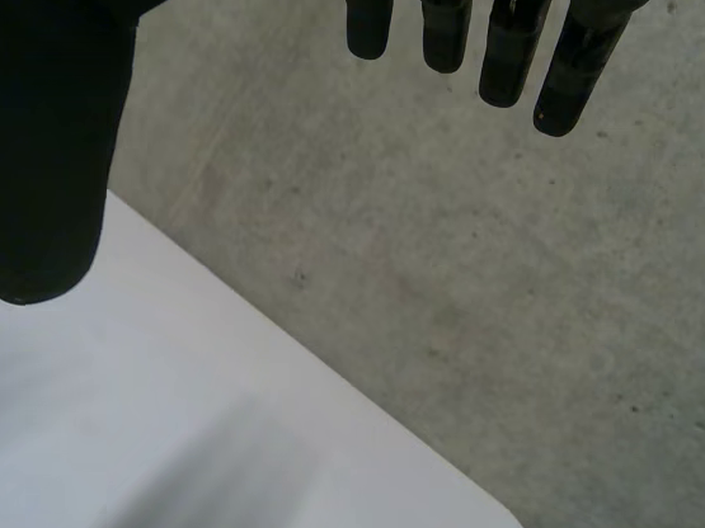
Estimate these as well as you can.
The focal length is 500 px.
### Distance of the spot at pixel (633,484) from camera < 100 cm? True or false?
true

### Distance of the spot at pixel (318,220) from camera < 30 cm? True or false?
false

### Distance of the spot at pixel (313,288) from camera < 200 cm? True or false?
true

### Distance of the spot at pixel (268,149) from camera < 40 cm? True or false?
false

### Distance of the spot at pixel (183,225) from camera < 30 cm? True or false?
false

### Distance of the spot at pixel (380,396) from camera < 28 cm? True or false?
false

